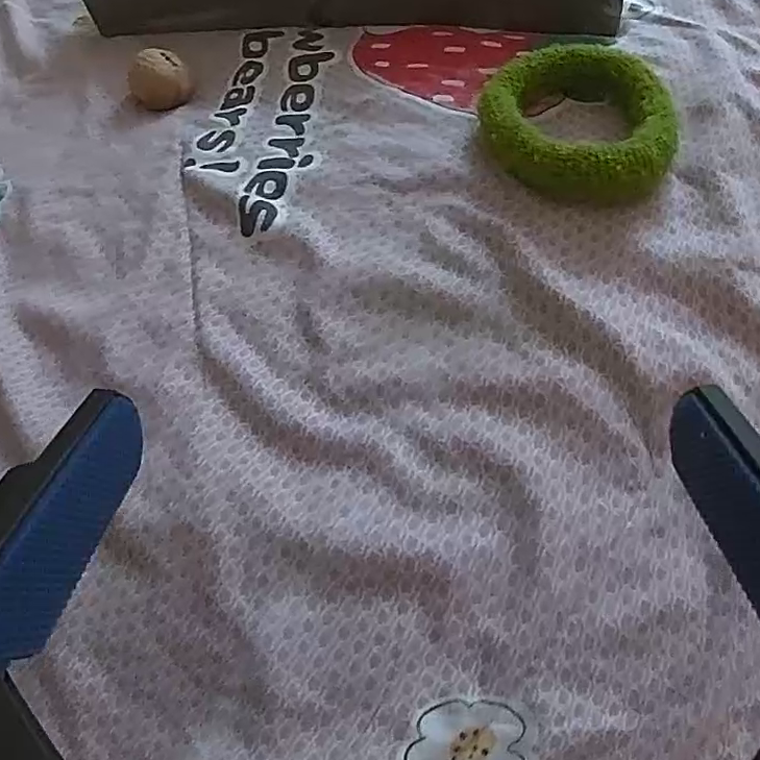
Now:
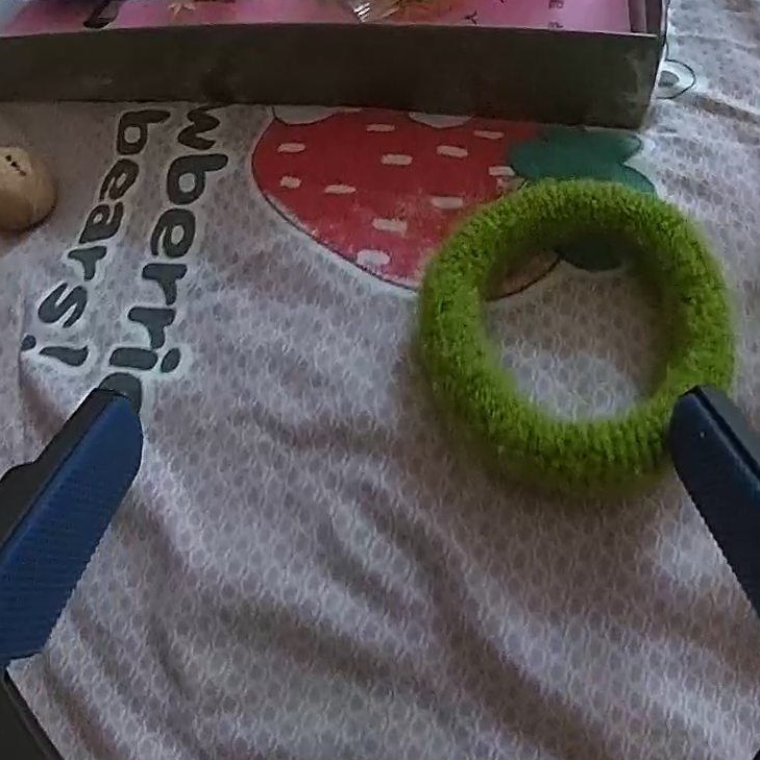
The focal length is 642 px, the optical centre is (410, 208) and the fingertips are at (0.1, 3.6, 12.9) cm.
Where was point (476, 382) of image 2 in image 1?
[518, 128]
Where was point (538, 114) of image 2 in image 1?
[547, 27]
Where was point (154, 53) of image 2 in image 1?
out of view
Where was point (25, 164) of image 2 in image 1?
[176, 59]
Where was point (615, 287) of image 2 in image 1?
[601, 110]
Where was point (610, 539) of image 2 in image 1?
[609, 229]
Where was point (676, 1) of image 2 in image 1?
out of view
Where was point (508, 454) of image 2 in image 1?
[540, 161]
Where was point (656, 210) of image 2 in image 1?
[625, 57]
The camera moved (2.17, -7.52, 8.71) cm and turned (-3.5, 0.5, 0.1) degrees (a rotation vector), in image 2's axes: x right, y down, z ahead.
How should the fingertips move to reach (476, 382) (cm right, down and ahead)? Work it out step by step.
Match in image 1: (518, 128)
Lens distortion: small
Corrected for the turn = (518, 128) rotated by (3.5, -0.5, -0.1) degrees = (513, 88)
Parallax in y = 88 - 382 = -294 px
Pixels from centre = 88 - 208 = -120 px
Depth = (focal length * move down - pixels from centre * move ahead) / parallax = (642 * (-7.52) - (-120) * 8.71) / (-294) = (-4827.84 - (-1045.2)) / (-294) = -3782.64 / (-294) = 12.9 cm
Right of the camera = (x - centre x) * depth / focal length = (476 - 410) * 12.9 / 642 = 1.3 cm
Down from the camera = (y - centre y) * depth / focal length = (382 - 208) * 12.9 / 642 = 3.5 cm
Offset = (right, down, depth) - fingertips = (1.3, 3.5, 12.9) - (0.1, 3.6, 12.9) = (1.2, -0.1, 0.0) cm
If I closed now, would that point be between the fingertips? yes
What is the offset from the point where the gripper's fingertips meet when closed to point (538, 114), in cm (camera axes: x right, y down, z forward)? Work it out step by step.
Match in image 1: (547, 27)
Lens distortion: too large to triangulate
Estimated depth: about 20.0 cm
Right of the camera = (x - centre x) * depth / focal length = (538 - 410) * 20.0 / 642 = 4.0 cm
Down from the camera = (y - centre y) * depth / focal length = (114 - 208) * 20.0 / 642 = -2.9 cm
Offset = (right, down, depth) - fingertips = (4.0, -2.9, 20.0) - (0.1, 3.6, 12.9) = (3.9, -6.5, 7.1) cm
If I closed now, would that point be between the fingertips? no
